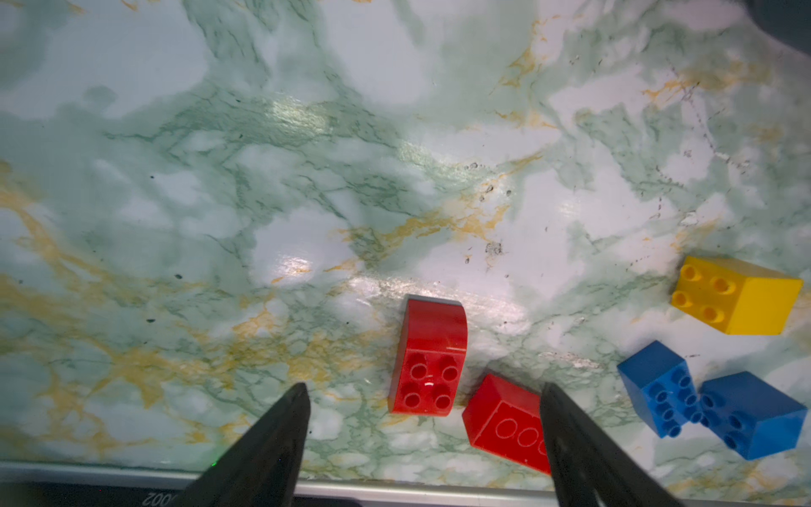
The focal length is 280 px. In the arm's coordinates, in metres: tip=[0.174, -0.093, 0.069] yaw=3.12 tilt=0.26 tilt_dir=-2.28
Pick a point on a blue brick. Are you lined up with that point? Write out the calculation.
Blue brick: at (756, 418)
Where the gripper would land: (399, 303)
Error right in the image ≈ 0.220 m
Error up in the image ≈ -0.077 m
Image right, in the arm's axes = (cos(yaw), sin(yaw)) = (cos(3.12), sin(3.12)) = (-1.000, 0.022)
Image up, in the arm's axes = (-sin(yaw), cos(yaw)) = (-0.022, -1.000)
Move = error right × image right + error up × image up = 0.220 × (-1.000, 0.022) + (-0.077) × (-0.022, -1.000) = (-0.218, 0.082) m
Goal = tip + move = (0.174, -0.093) + (-0.218, 0.082) = (-0.044, -0.011) m
Distance to move = √((-0.218)² + 0.082²) = 0.233 m
Lined up (within 0.02 m)? 0.233 ≥ 0.02, so no
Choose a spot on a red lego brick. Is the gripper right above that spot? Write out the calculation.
Red lego brick: at (499, 416)
Where the gripper would land: (399, 303)
Error right in the image ≈ 0.052 m
Error up in the image ≈ -0.058 m
Image right, in the arm's axes = (cos(yaw), sin(yaw)) = (cos(3.12), sin(3.12)) = (-1.000, 0.022)
Image up, in the arm's axes = (-sin(yaw), cos(yaw)) = (-0.022, -1.000)
Move = error right × image right + error up × image up = 0.052 × (-1.000, 0.022) + (-0.058) × (-0.022, -1.000) = (-0.051, 0.059) m
Goal = tip + move = (0.174, -0.093) + (-0.051, 0.059) = (0.123, -0.034) m
Distance to move = √((-0.051)² + 0.059²) = 0.078 m
Lined up (within 0.02 m)? 0.078 ≥ 0.02, so no
